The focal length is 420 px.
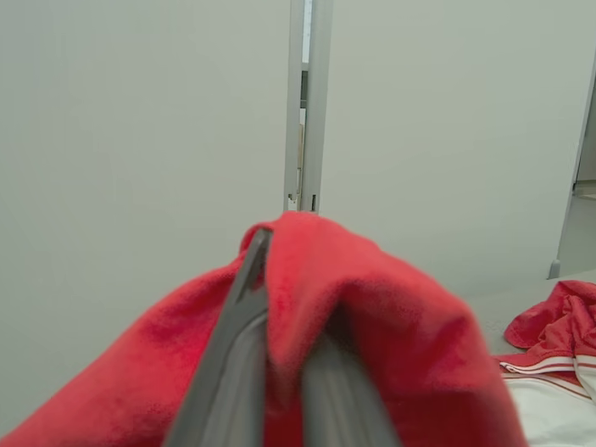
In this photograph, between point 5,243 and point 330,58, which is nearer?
point 5,243

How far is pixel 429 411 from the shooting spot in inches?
2.94

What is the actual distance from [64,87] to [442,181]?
83.6 cm

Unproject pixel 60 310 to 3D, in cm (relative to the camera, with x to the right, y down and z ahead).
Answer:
(-38.1, 14.1, 64.4)

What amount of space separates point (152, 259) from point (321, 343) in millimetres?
682

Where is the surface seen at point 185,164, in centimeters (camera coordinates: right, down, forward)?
(-19.0, -10.1, 69.7)

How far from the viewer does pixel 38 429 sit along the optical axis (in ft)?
0.246

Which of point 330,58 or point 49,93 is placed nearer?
point 49,93

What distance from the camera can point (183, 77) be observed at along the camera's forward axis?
0.661 meters

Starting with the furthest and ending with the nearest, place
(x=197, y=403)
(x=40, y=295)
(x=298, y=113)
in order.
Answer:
(x=298, y=113), (x=40, y=295), (x=197, y=403)

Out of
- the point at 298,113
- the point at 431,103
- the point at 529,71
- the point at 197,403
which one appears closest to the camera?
the point at 197,403

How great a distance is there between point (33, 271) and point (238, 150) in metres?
0.389

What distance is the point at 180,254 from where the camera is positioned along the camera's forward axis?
730 mm

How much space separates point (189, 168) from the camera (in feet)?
2.303

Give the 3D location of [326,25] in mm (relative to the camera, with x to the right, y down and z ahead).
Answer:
(56, -372, 771)

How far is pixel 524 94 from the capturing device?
1.116 metres

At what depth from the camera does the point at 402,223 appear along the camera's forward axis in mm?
995

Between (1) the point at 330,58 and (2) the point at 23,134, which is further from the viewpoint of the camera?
(1) the point at 330,58

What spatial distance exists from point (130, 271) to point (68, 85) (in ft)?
1.015

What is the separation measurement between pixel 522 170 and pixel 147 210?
102.7cm

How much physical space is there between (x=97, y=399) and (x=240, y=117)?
2.277 ft

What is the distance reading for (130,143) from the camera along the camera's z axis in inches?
25.24

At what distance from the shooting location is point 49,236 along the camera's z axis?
2.003 ft
